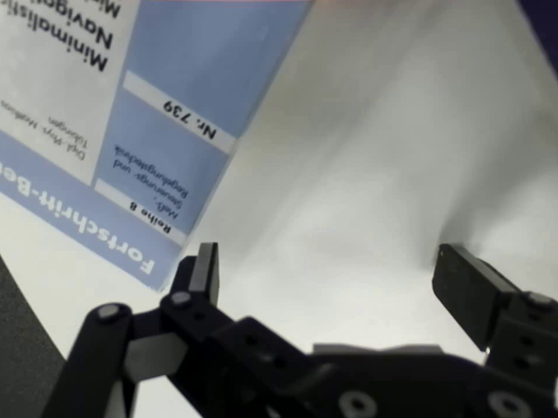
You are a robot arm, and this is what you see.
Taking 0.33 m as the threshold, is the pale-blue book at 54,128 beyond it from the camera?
no
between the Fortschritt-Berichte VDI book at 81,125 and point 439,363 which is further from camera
Fortschritt-Berichte VDI book at 81,125
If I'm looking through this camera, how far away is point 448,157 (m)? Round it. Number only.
0.14
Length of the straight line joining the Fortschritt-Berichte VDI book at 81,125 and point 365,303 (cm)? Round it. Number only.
14
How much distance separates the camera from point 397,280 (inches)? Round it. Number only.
7
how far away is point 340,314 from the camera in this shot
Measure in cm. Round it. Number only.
19
